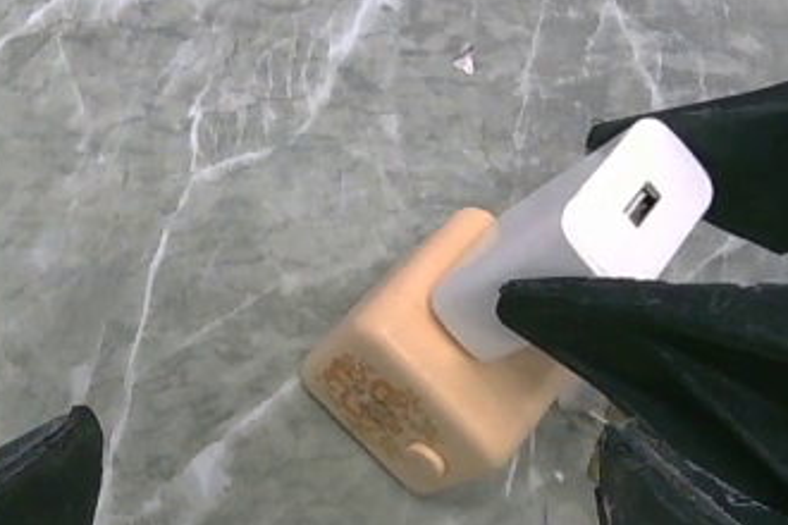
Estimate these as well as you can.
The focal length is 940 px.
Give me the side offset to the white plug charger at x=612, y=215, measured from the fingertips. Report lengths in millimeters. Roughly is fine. right 54 mm
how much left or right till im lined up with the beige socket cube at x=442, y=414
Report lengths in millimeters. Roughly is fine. right 20 mm
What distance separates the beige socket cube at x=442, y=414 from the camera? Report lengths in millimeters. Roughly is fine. approximately 242 mm
